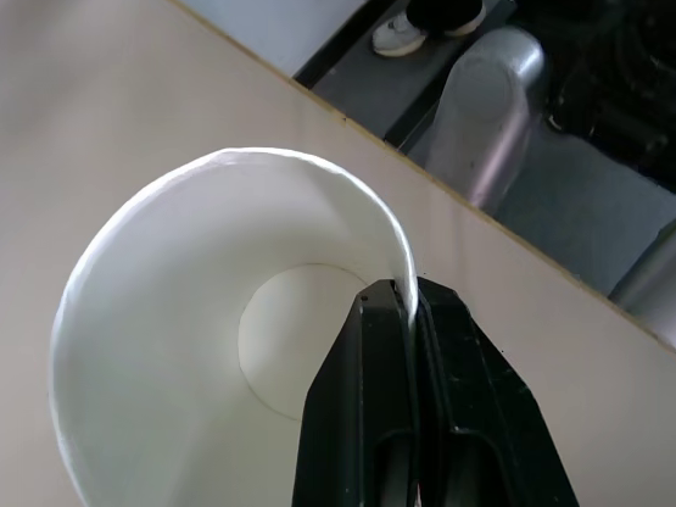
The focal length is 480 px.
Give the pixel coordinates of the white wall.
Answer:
(189, 329)

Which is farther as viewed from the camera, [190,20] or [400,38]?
[400,38]

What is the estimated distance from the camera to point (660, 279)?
0.396 meters

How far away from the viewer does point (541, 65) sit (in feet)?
1.172

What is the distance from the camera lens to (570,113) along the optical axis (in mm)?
400

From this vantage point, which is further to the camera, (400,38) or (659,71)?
(400,38)

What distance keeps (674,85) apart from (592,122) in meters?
0.066

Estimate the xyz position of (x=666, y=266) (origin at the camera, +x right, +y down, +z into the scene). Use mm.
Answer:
(272, 11, 389)

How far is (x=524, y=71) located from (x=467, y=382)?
340 mm

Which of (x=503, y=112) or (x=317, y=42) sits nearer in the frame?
(x=503, y=112)

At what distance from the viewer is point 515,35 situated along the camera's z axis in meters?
0.353

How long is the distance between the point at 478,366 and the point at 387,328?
0.014 meters

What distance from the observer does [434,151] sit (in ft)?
1.396

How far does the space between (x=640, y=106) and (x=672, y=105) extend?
2.1 cm

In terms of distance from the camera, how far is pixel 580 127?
404 mm

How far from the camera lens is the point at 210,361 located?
0.136 meters

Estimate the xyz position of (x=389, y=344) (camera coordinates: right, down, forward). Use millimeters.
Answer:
(7, 13, 69)

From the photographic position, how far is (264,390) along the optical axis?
14.4cm
